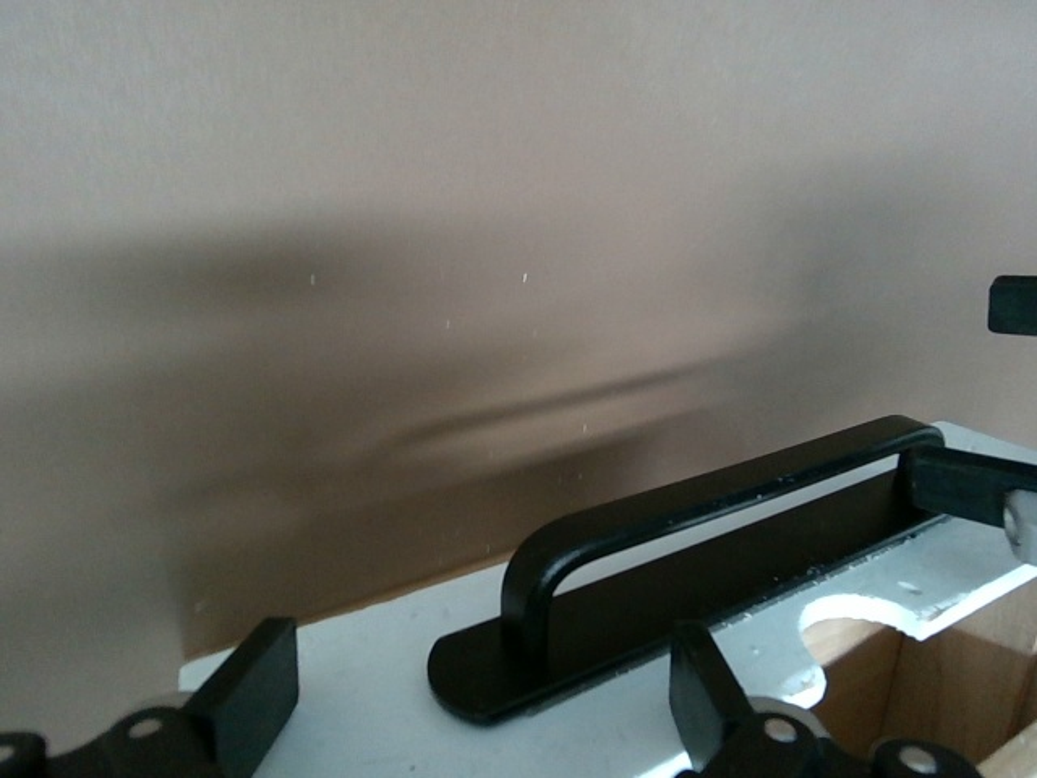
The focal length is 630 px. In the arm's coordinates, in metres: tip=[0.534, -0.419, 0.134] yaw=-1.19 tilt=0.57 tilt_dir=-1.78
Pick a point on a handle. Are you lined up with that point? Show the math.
Handle: at (567, 543)
Spot straight below the gripper: (484, 633)
Error right in the picture ≈ 0.024 m
Error up in the picture ≈ 0.022 m
Picture right, in the arm's axes = (cos(yaw), sin(yaw)) = (cos(-1.19), sin(-1.19)) = (0.372, -0.928)
Picture up, in the arm's axes = (-sin(yaw), cos(yaw)) = (0.928, 0.372)
Move = error right × picture right + error up × picture up = 0.024 × (0.372, -0.928) + 0.022 × (0.928, 0.372) = (0.029, -0.014) m
Goal = tip + move = (0.534, -0.419) + (0.029, -0.014) = (0.563, -0.433) m
Distance to move = √(0.029² + (-0.014)²) = 0.032 m
Lined up (within 0.02 m)? 0.032 ≥ 0.02, so no
